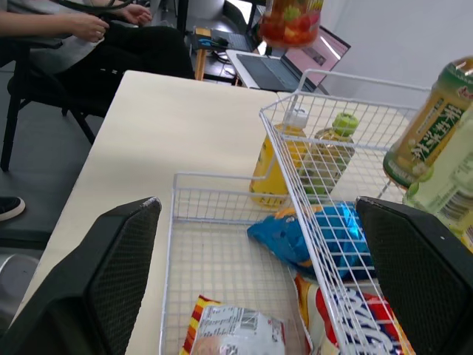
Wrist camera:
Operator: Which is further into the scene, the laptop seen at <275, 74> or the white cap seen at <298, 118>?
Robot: Looks like the laptop.
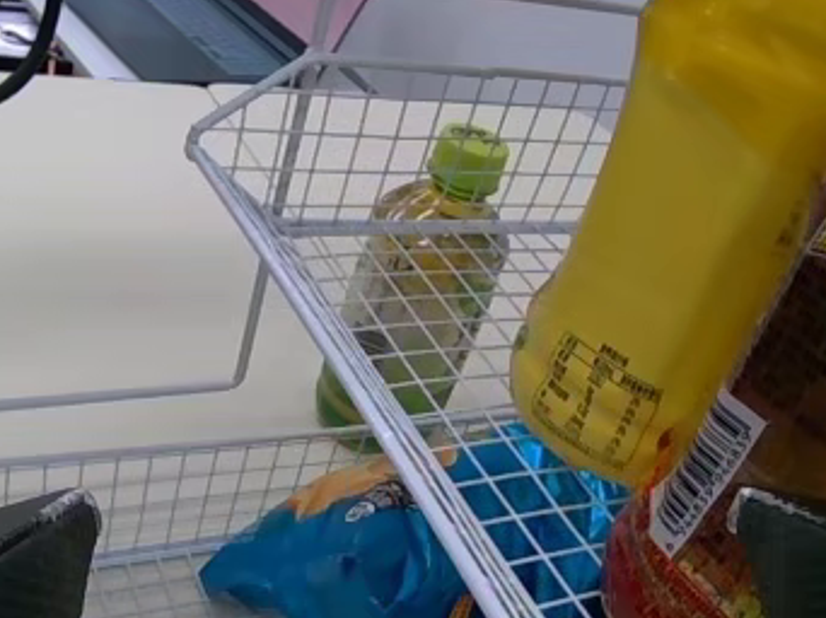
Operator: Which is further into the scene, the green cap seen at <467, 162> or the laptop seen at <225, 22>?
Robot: Looks like the laptop.
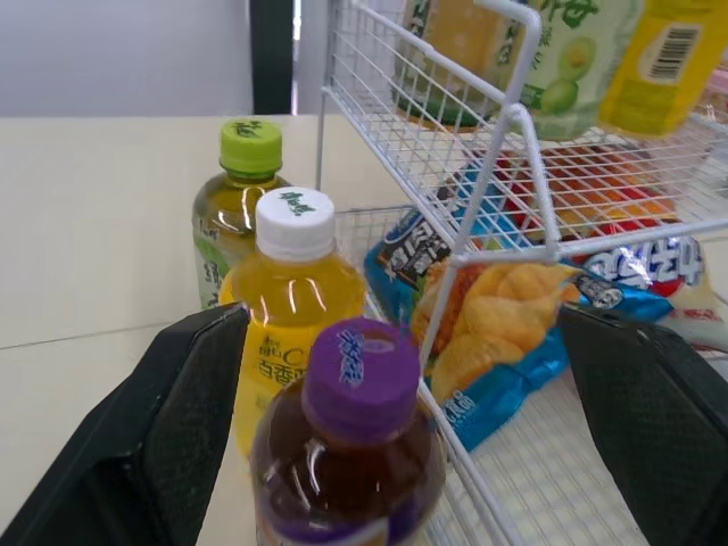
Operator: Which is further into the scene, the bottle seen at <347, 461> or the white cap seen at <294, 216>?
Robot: Looks like the white cap.
